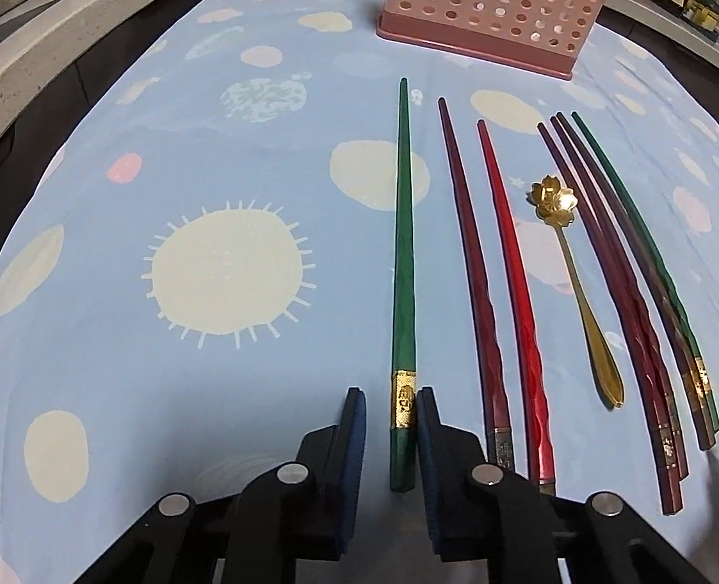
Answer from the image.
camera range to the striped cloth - striped cloth not found
pixel (x=408, y=561) depth value - 10.0 centimetres
perforated pink utensil holder in view - true
flower-headed spoon (x, y) - (x=572, y=265)
